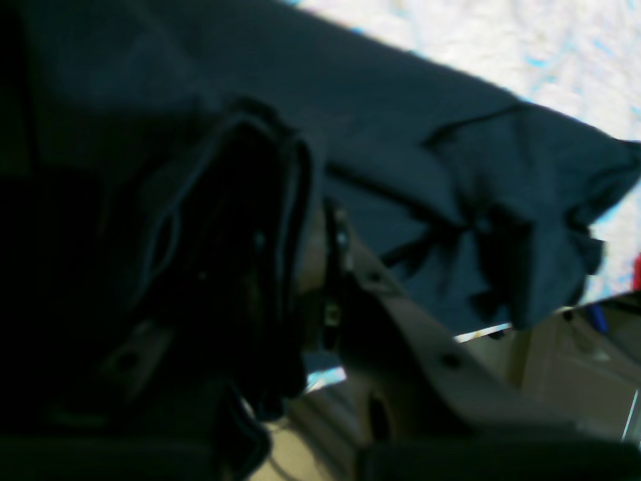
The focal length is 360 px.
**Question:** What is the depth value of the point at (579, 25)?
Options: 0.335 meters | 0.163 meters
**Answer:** 0.335 meters

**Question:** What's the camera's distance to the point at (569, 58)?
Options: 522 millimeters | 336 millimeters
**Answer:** 336 millimeters

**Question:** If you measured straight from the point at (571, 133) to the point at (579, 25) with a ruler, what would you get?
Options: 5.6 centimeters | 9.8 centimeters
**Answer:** 9.8 centimeters

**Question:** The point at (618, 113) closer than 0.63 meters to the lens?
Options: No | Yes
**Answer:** Yes

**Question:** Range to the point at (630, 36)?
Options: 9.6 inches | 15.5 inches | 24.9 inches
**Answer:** 15.5 inches

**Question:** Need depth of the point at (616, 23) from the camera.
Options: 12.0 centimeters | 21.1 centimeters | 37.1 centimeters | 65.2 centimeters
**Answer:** 37.1 centimeters

